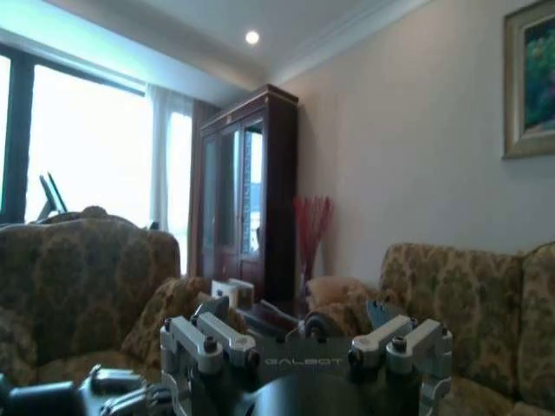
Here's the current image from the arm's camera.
Q: Estimate how far from the lens the spot at pixel (53, 200) is. Measure in feet. Leave out the unit.
A: 8.2
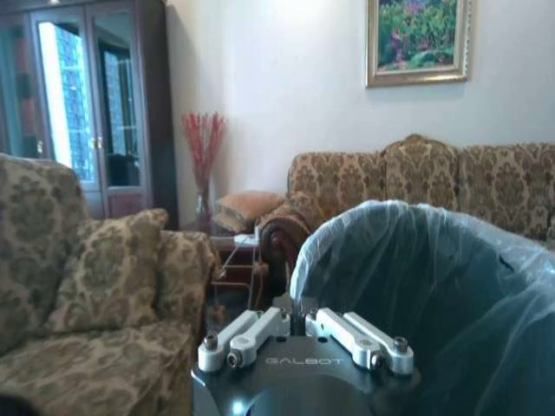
Q: Estimate how far from the lens the spot at pixel (64, 155) is. Measure in feet. Leave out the unit.
A: 8.2
